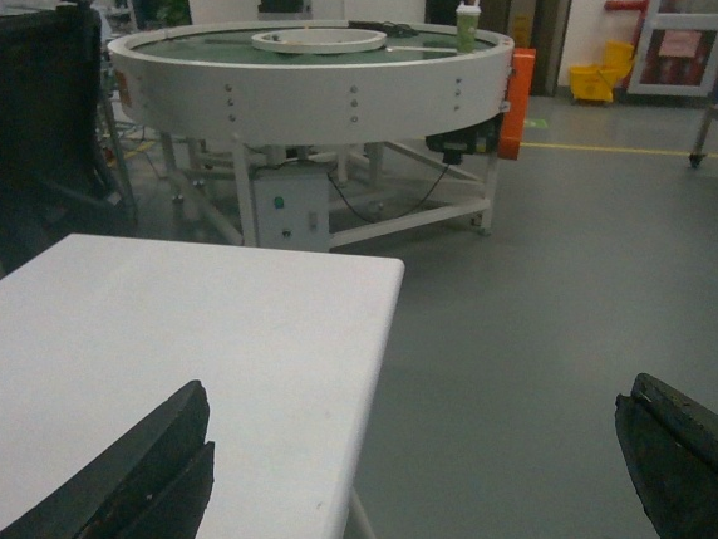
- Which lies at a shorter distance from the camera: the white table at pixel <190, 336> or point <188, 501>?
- Point <188, 501>.
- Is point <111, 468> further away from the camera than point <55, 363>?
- No.
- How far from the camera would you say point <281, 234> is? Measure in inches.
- 71.3 inches.
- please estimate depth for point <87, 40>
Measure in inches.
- 47.7 inches.
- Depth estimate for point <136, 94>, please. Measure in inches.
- 67.7 inches.
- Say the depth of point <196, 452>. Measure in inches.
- 3.7 inches.
